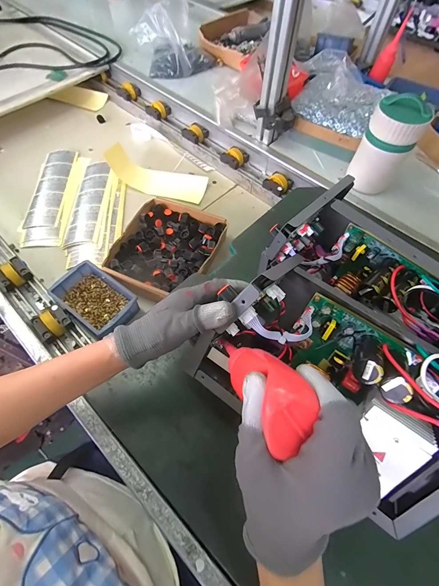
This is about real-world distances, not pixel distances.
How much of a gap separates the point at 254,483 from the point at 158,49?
1.182m

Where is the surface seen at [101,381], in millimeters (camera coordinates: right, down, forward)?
(-129, 96, 318)

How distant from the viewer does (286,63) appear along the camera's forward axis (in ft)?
1.885

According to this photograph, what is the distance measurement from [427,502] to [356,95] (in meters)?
0.788

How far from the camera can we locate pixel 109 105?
37.33 inches

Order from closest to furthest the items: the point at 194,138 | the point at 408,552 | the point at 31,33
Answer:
the point at 408,552 → the point at 194,138 → the point at 31,33

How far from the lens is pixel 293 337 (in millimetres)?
294

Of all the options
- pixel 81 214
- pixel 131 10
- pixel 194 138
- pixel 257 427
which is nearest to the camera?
pixel 257 427

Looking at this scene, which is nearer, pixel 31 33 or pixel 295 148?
pixel 295 148

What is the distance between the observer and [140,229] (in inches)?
24.77

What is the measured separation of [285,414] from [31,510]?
236 mm

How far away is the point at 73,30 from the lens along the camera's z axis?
1044mm

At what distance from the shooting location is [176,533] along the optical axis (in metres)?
0.336

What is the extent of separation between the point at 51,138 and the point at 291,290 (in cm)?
88.1

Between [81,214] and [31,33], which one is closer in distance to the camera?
[81,214]

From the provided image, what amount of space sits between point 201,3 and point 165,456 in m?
1.574

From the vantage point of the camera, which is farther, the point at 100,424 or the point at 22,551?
the point at 100,424

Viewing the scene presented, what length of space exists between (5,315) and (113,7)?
1488 mm

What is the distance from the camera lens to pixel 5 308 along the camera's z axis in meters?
0.475

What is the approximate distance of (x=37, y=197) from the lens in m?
0.713

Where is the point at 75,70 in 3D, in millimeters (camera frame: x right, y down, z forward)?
(-439, -677, 886)

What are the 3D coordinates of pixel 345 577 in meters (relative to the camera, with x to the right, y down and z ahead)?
(0.138, 0.312, 0.320)

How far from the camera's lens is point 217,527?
361 mm
